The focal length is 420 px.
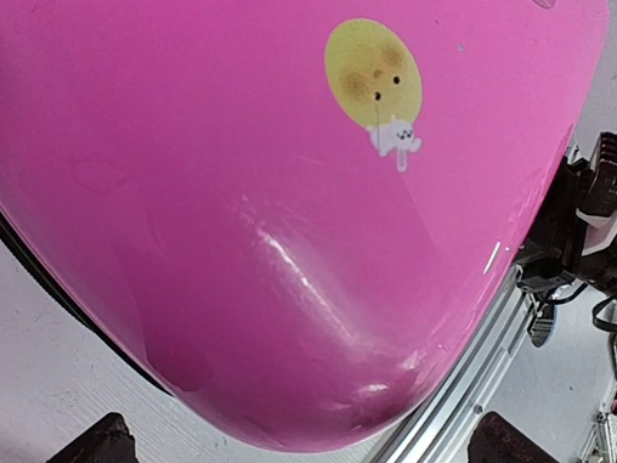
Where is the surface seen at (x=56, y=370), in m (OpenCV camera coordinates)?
(-0.168, 0.092, 0.232)

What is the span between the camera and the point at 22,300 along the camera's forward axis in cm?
22.5

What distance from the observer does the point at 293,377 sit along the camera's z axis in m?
0.089

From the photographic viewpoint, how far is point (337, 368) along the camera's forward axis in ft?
0.299

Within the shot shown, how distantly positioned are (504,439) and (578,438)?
79.9 cm

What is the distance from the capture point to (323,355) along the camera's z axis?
0.090m

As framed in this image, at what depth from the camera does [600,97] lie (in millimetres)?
516

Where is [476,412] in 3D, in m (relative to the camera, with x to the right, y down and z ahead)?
(0.197, 0.212, 0.428)

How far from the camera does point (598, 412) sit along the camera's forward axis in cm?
67.2

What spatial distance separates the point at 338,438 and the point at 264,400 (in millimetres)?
23

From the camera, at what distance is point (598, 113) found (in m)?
0.536

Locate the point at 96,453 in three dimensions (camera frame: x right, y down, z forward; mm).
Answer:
(-46, 49, 74)

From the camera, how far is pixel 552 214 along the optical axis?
25.9 cm

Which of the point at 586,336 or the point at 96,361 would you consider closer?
the point at 96,361

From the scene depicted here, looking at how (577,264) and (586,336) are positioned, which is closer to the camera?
(577,264)

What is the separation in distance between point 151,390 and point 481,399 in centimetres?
36.8

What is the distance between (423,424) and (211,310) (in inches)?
14.92

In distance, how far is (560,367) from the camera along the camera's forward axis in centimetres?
55.8

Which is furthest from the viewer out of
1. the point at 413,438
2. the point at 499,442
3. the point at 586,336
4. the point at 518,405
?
the point at 586,336

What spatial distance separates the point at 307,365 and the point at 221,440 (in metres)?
0.247

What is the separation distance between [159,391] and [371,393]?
0.224 meters

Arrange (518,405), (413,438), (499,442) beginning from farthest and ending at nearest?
(518,405)
(413,438)
(499,442)

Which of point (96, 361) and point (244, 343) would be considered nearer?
point (244, 343)
